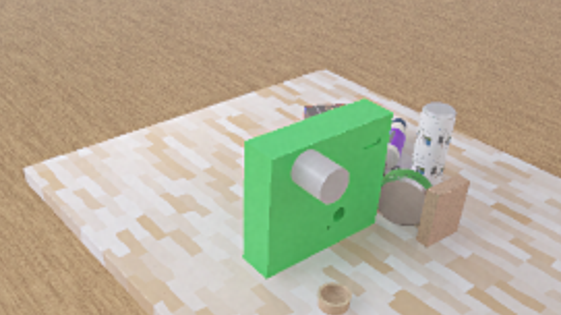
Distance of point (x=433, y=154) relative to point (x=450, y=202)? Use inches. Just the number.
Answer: 5.5
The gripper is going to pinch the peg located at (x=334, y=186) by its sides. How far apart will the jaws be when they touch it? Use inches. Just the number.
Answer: 1.9
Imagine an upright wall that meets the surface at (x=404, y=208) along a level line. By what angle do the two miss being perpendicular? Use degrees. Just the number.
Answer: 90
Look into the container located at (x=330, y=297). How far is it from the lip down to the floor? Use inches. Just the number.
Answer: 0.6
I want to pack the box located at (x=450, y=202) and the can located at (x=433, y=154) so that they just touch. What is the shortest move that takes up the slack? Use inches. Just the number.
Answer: 3.9
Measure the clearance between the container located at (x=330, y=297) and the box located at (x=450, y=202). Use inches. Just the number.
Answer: 6.6
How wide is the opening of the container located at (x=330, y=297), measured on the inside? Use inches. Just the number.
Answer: 1.4
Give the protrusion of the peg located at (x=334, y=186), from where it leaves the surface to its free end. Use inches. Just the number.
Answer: 2.1
